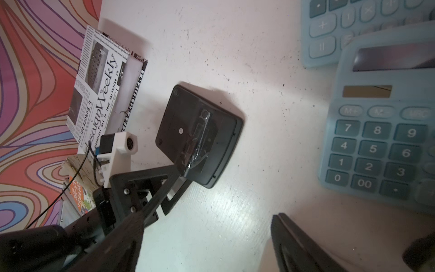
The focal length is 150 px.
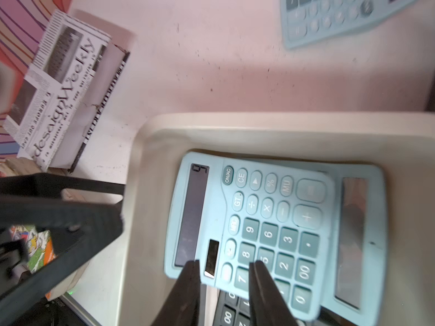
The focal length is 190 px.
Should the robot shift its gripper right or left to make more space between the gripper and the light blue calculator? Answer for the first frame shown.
left
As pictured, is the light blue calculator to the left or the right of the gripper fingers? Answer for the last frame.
right
